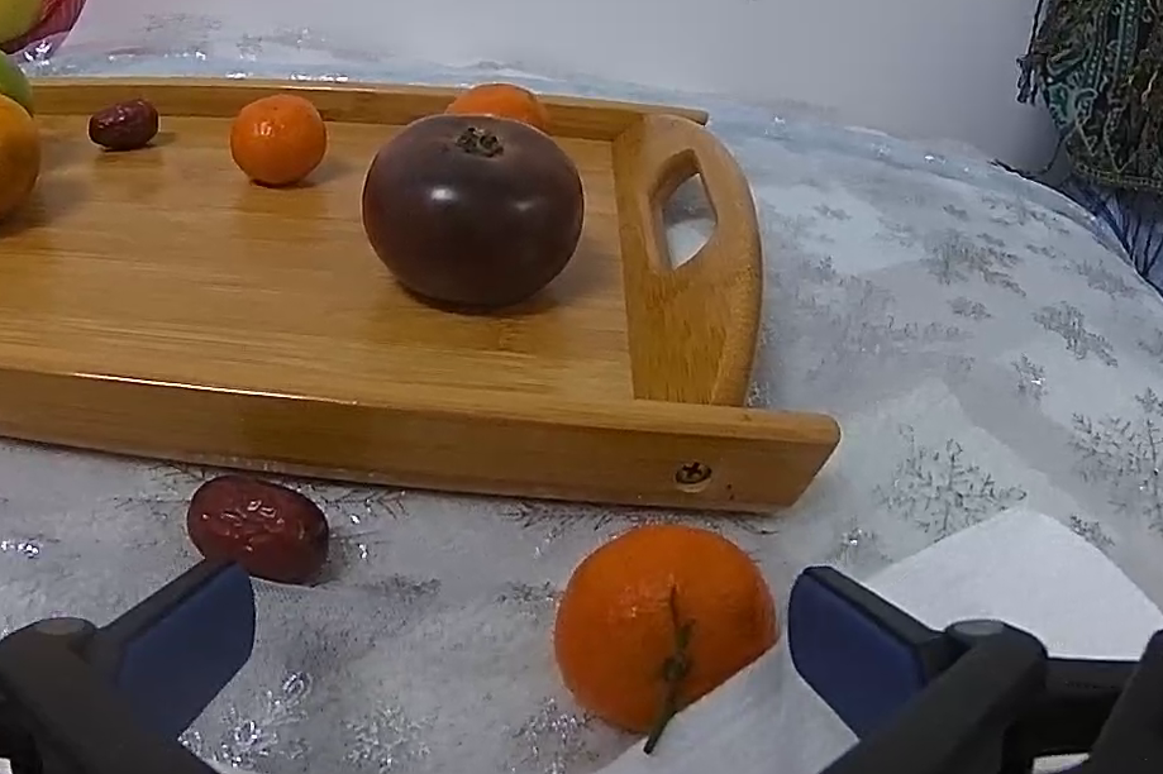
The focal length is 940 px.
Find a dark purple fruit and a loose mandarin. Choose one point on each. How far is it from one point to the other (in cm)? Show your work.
Dark purple fruit: pixel (473, 209), depth ~ 25.6 cm
Loose mandarin: pixel (666, 626), depth ~ 15.0 cm
Gap in the image plane ~ 9.2 cm
Depth gap = 25.6 - 15.0 = 10.6 cm
Straight-line distance = sqrt(gap in the image plane**2 + depth gap**2) = sqrt(9.2**2 + 10.6**2) = 14.0 cm
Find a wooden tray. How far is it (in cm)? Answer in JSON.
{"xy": [233, 411], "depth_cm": 20.3}
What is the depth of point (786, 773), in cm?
14.5
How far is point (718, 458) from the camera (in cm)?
20.2
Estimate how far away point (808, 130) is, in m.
0.518
